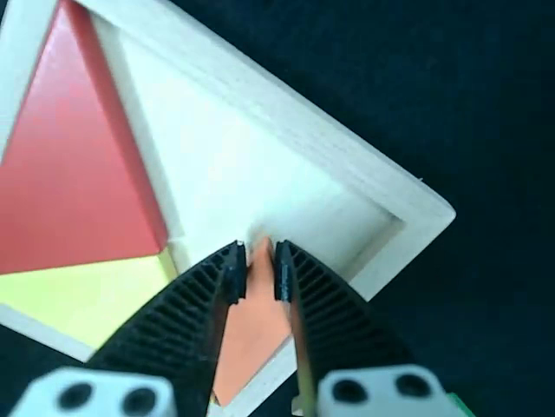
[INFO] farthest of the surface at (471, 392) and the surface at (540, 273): The surface at (471, 392)
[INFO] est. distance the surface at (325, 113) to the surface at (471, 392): 13.2 centimetres
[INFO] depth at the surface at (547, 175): 11.6 centimetres
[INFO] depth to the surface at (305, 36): 10.1 centimetres
